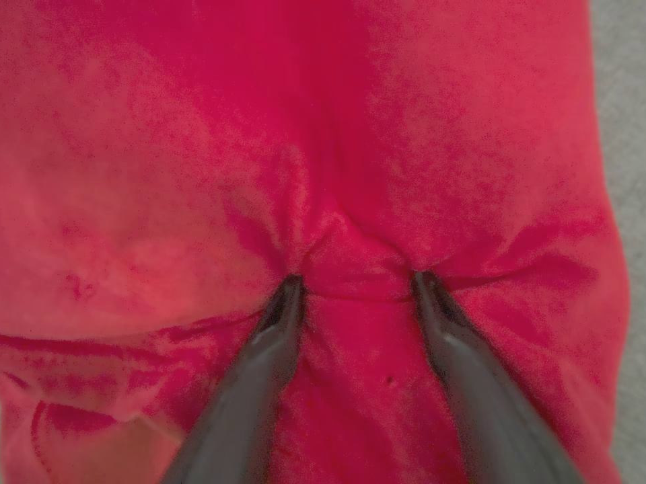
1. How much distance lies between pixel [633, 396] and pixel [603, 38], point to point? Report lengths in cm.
About 11.3 centimeters apart.
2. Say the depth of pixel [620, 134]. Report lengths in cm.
Depth: 8.9 centimeters.
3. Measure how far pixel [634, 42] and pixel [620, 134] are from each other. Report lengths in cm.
roughly 3.8 centimeters
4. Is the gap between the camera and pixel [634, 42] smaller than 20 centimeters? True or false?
true
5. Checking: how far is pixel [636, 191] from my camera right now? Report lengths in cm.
The depth is 8.4 centimeters.
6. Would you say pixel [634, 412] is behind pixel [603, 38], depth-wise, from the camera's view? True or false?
false
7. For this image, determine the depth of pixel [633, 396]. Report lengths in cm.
Approximately 7.7 centimeters.
